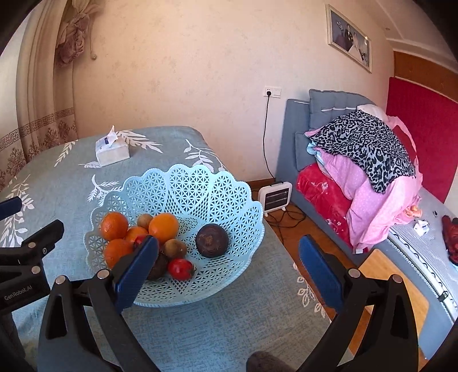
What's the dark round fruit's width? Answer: About 4.0 cm
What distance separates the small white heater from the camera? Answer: About 134.9 cm
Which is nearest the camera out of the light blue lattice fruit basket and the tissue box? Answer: The light blue lattice fruit basket
